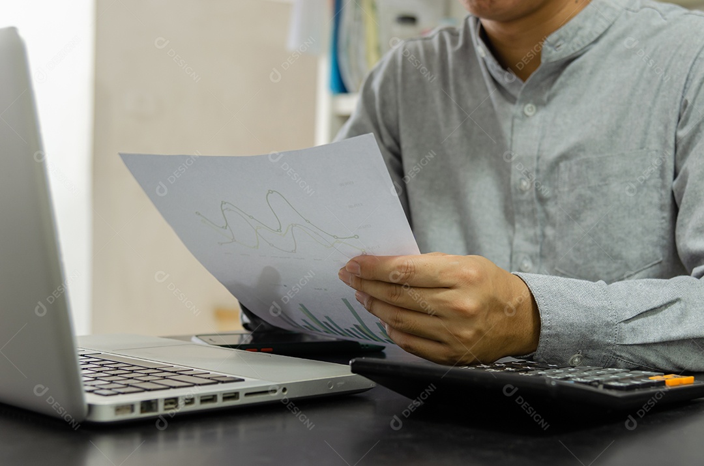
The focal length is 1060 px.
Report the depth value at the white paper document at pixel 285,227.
729 mm.

